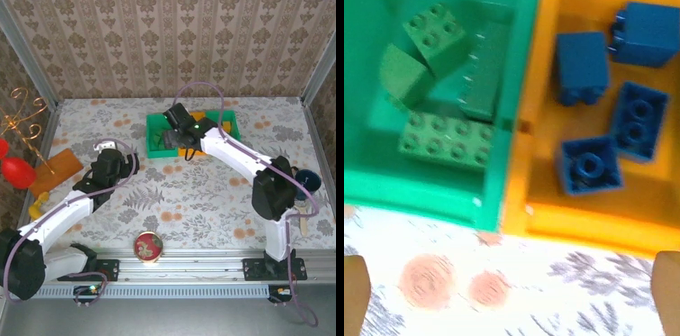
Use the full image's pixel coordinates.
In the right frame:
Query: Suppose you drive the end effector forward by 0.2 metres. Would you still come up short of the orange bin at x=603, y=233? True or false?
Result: False
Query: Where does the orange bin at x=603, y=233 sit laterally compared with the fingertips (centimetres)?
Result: 5.6 centimetres right
